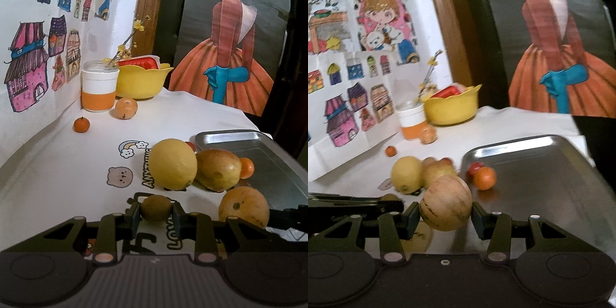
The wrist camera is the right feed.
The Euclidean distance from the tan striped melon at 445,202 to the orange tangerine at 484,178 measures 4.9 inches.
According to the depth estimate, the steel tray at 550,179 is 8.7 inches from the camera.
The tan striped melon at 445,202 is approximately 1.5 inches in width.
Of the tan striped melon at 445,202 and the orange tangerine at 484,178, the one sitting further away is the orange tangerine.
